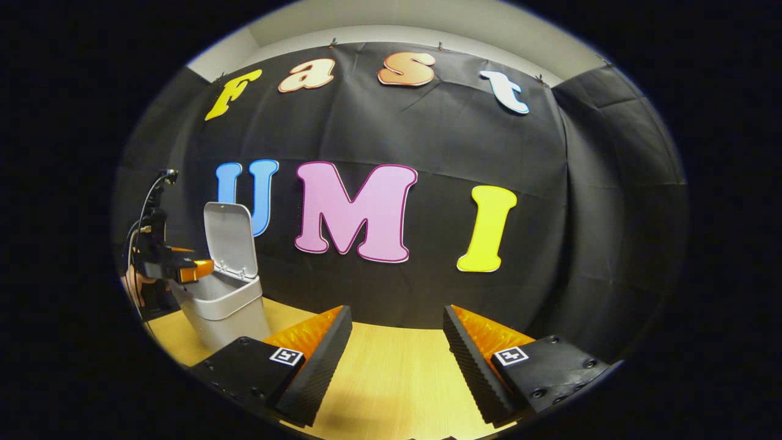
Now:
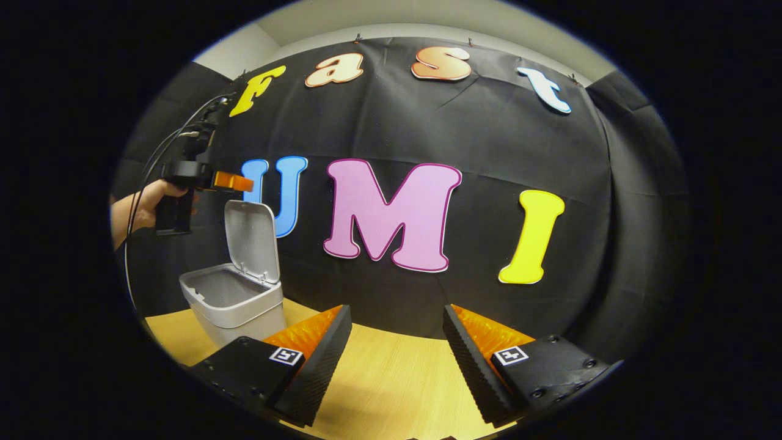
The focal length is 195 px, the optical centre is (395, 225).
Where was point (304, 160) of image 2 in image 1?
[275, 163]
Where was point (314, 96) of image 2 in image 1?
[286, 101]
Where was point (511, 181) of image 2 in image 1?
[464, 178]
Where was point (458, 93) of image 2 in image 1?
[419, 98]
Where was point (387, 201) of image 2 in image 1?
[351, 200]
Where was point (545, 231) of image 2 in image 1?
[498, 223]
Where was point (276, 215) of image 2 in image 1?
[252, 215]
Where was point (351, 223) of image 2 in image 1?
[319, 220]
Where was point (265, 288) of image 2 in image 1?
[244, 283]
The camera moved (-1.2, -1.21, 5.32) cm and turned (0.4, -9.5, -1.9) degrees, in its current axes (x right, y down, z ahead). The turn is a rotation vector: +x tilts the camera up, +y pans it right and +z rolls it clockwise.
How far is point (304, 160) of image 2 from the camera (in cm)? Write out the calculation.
In image 1: (275, 163)
Lens distortion: too large to triangulate
Depth by eye: about 50.9 cm
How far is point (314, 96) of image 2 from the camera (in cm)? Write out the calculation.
In image 1: (286, 101)
Lens distortion: too large to triangulate
Depth by eye: about 49.2 cm
